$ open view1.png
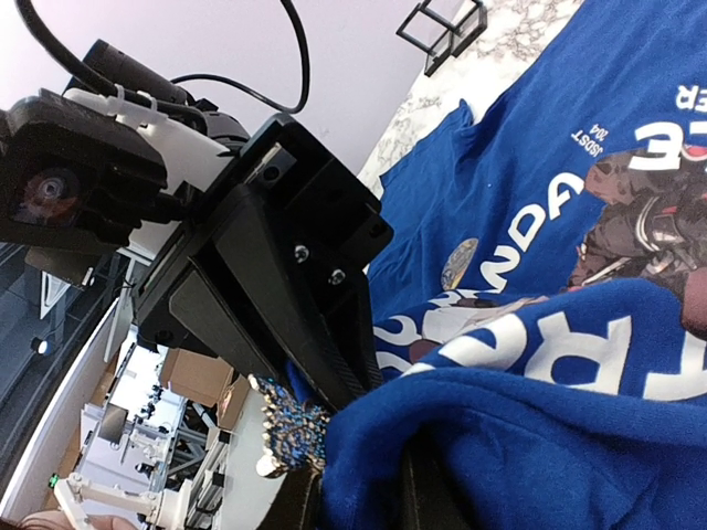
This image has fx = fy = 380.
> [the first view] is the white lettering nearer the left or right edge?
Right
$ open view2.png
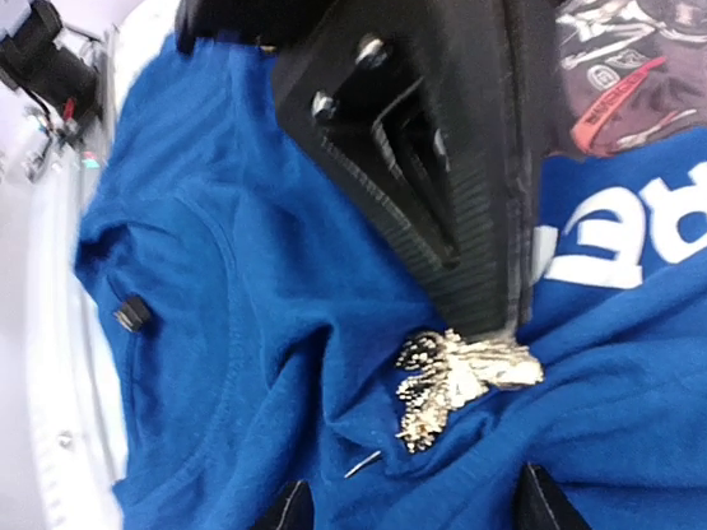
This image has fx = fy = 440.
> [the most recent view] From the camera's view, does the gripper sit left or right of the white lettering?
Left
